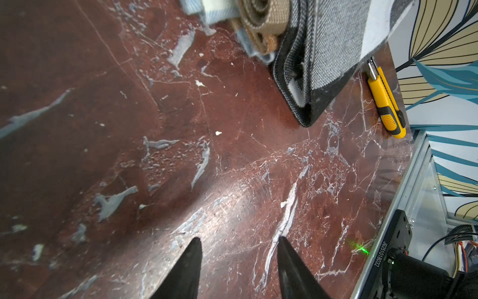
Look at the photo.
Figure out the three-component gripper-frame offset to the yellow utility knife at pixel x=390, y=114. Answer: 25.3 centimetres to the right, then 1.0 centimetres up, then 20.8 centimetres forward
